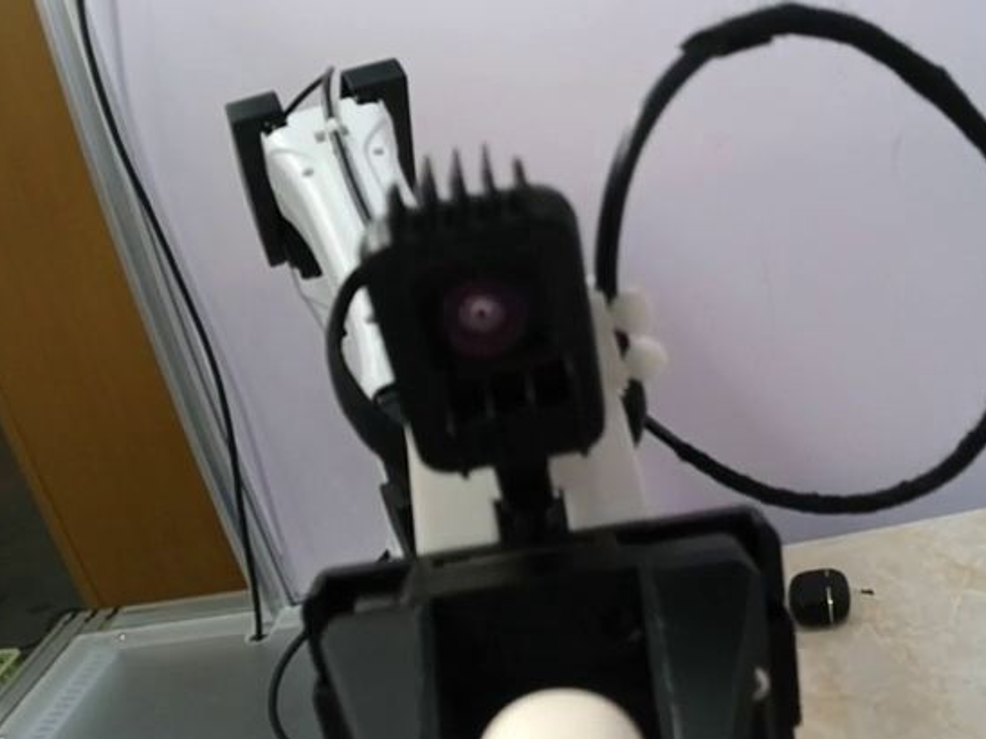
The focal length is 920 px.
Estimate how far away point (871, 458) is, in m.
0.772
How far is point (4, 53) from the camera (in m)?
1.081
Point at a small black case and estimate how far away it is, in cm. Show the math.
Position in the image: (817, 597)
Opposite edges: (820, 568), (820, 628)
Size in pixels = 628 - 568 = 60 px
Actual size ≈ 4.5 cm
Distance from the camera = focal length · actual size / size in pixels = 920 · 4.5 / 60 = 69.0 cm
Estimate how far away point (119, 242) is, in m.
0.715
